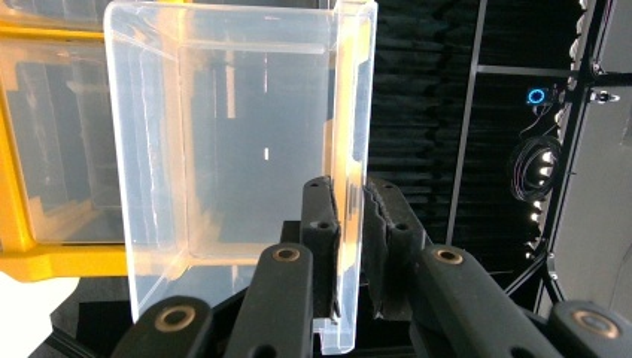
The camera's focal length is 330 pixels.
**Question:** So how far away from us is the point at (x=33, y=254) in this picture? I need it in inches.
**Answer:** about 7.3 in

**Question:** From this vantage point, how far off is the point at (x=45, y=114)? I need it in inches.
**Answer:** about 6.8 in

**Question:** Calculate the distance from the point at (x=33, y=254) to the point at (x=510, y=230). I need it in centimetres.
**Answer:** about 272.8 cm

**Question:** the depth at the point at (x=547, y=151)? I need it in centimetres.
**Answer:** about 134.2 cm

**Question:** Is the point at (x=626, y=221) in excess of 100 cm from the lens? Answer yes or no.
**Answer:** yes

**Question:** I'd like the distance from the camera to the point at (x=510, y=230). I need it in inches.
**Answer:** about 93.4 in

